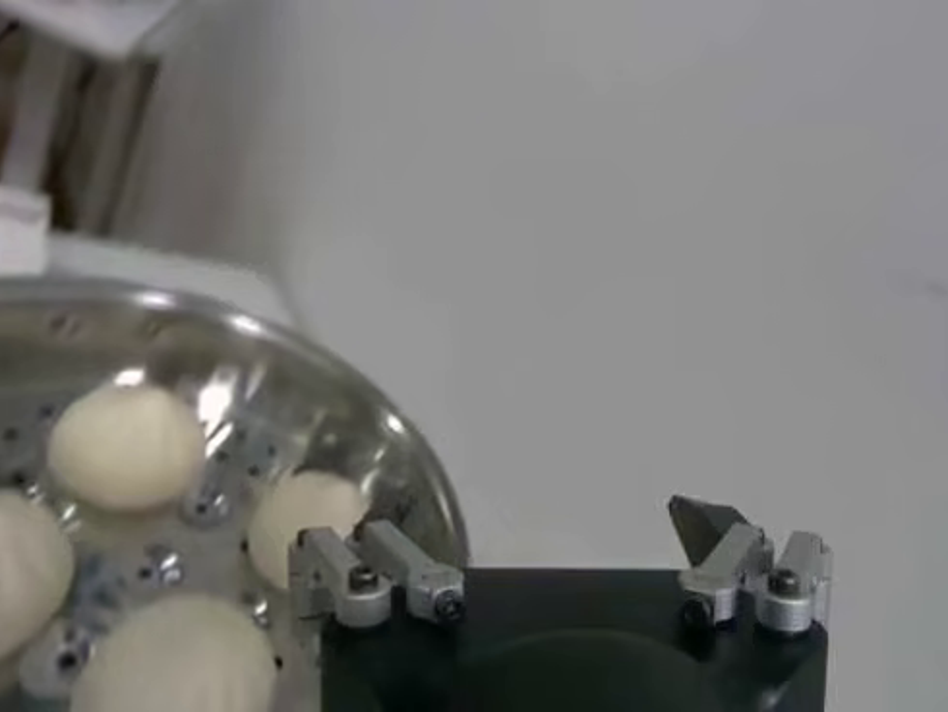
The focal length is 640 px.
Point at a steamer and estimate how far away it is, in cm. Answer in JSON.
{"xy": [293, 366], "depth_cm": 42.4}
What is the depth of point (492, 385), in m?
0.596
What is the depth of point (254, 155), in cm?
104.5
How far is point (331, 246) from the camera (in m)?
0.842
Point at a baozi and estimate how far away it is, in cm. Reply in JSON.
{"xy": [124, 444], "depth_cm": 33.4}
